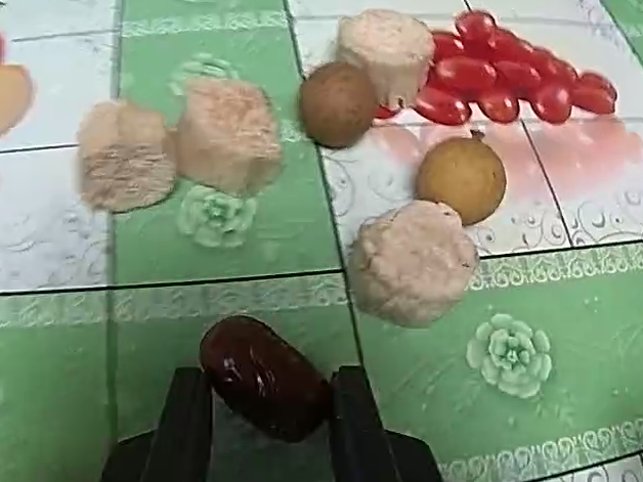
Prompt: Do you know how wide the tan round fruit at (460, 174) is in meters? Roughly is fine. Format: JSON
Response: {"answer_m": 0.02}

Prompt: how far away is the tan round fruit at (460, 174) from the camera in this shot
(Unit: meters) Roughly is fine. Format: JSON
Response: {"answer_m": 0.15}

